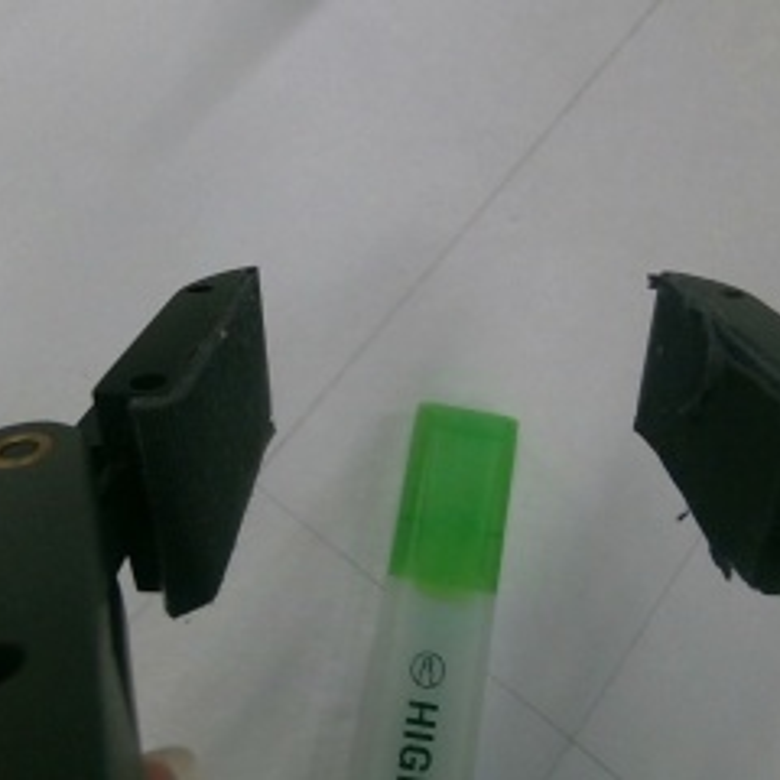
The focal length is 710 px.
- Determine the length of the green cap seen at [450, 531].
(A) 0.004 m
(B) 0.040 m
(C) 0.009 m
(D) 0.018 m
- (B)
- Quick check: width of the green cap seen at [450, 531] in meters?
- 0.023 m
